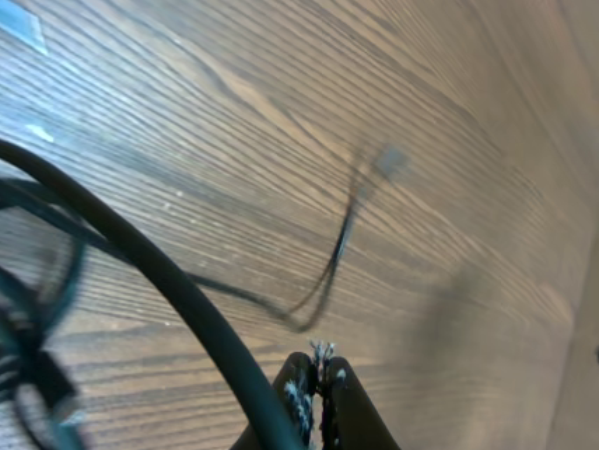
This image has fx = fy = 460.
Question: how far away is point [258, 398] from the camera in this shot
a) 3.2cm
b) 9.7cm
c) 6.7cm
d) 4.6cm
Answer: c

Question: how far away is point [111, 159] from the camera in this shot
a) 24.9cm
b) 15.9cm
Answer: a

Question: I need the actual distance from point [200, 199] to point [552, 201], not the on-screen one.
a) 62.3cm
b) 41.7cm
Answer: a

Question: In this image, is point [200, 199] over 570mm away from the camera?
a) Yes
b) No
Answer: b

